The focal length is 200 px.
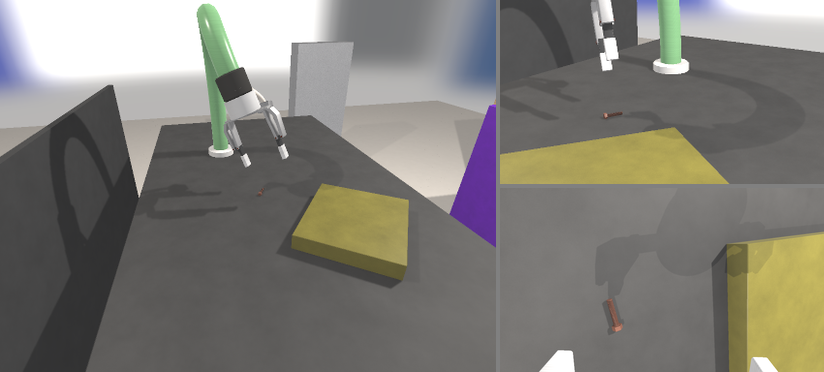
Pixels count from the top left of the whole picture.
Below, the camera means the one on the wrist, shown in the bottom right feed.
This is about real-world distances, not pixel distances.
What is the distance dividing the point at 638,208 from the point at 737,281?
142mm

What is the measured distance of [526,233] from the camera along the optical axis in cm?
16.7

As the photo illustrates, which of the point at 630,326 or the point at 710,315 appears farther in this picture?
the point at 710,315

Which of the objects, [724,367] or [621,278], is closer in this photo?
[621,278]

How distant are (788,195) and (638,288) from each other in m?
0.244

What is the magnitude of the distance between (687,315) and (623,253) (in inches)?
4.23

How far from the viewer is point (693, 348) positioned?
0.255m

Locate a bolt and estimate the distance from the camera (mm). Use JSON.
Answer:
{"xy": [614, 316], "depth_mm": 201}

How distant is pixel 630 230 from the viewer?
20.0 centimetres

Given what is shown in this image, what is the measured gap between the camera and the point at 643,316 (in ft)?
0.725

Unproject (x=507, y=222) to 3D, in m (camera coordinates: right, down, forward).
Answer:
(-0.126, -0.047, 0.161)

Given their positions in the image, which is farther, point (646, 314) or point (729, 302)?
point (729, 302)

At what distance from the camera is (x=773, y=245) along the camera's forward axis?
0.756ft

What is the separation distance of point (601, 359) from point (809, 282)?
0.281 meters

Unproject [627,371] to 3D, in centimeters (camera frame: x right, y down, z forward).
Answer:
(-3.9, 10.4, 22.5)

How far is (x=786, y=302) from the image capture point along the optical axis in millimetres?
256

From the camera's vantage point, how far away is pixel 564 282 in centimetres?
18.4

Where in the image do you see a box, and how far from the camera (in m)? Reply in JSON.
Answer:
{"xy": [777, 302], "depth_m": 0.249}

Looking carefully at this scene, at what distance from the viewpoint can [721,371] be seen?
0.921 feet
